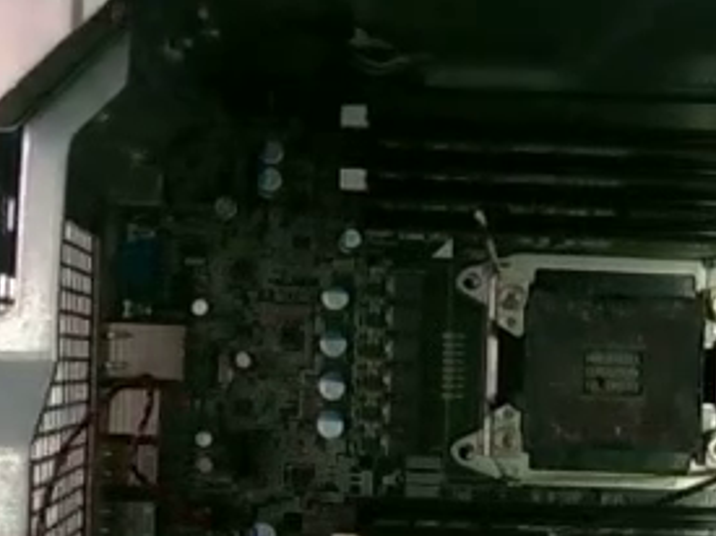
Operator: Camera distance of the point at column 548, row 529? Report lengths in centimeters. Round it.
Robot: 34 cm
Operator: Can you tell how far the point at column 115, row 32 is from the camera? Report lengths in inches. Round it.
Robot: 8 in
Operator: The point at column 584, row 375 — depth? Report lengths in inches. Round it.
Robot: 13 in
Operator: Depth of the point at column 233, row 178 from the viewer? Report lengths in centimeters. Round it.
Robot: 34 cm
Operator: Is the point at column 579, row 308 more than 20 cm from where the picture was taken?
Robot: Yep
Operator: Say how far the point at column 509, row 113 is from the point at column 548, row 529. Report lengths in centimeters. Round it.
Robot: 14 cm
